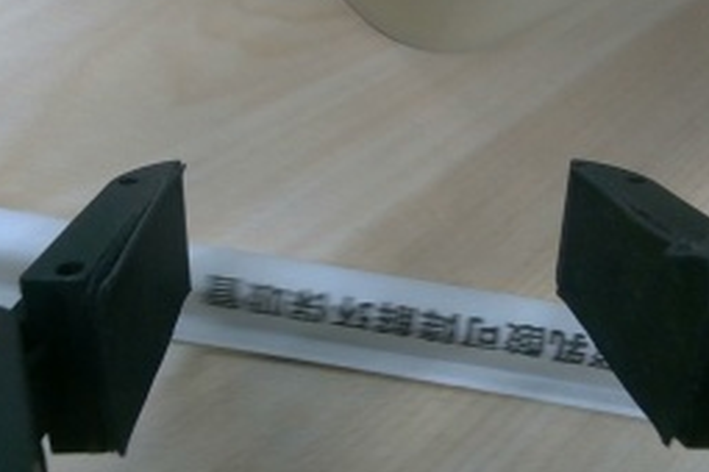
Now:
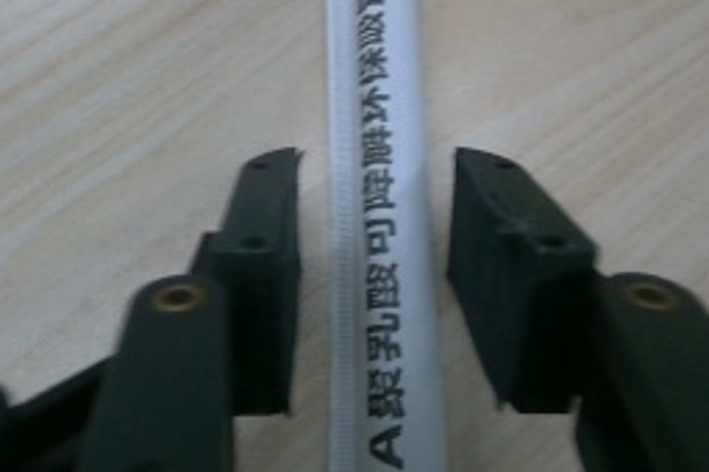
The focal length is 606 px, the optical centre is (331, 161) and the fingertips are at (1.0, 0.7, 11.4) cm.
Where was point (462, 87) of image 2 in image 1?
[51, 163]
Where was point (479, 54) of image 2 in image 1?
[80, 132]
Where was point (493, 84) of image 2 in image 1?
[83, 161]
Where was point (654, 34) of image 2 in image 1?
[246, 117]
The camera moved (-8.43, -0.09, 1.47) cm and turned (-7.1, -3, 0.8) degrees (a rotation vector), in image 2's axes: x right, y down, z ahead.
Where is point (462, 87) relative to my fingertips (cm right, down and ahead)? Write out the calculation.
Match in image 1: (51, 163)
Lens distortion: small
With the camera's turn undone = (51, 163) rotated by (7.1, 3, -0.8) degrees = (86, 92)
Disparity in x = 86 − 462 = -376 px
Pixels from centre = 86 − 331 = -245 px
Depth = (focal length × move right − pixels from centre × move ahead) / disparity = (606 × (-8.43) − (-245) × 1.47) / (-376) = (-5108.58 − (-360.15)) / (-376) = -4748.43 / (-376) = 12.6 cm
Right of the camera = (x − centre x) × depth / focal length = (462 − 331) × 12.6 / 606 = 2.7 cm
Down from the camera = (y − centre y) × depth / focal length = (87 − 161) × 12.6 / 606 = -1.5 cm
From the fingertips = (right, down, depth) − fingertips = (2.7, -1.5, 12.6) − (1.0, 0.7, 11.4) = (1.7, -2.2, 1.2) cm
Between the fingers? no
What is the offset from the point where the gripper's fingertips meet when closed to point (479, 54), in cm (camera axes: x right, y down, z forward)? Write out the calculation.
Match in image 1: (80, 132)
Lens distortion: small
With the camera's turn undone = (80, 132) rotated by (7.1, 3, -0.8) degrees = (113, 61)
Disparity in x = 113 − 479 = -366 px
Pixels from centre = 113 − 331 = -218 px
Depth = (focal length × move right − pixels from centre × move ahead) / disparity = (606 × (-8.43) − (-218) × 1.47) / (-366) = (-5108.58 − (-320.46)) / (-366) = -4788.12 / (-366) = 13.1 cm
Right of the camera = (x − centre x) × depth / focal length = (479 − 331) × 13.1 / 606 = 3.2 cm
Down from the camera = (y − centre y) × depth / focal length = (54 − 161) × 13.1 / 606 = -2.3 cm
From the fingertips = (right, down, depth) − fingertips = (3.2, -2.3, 13.1) − (1.0, 0.7, 11.4) = (2.2, -3.0, 1.7) cm
Between the fingers? no
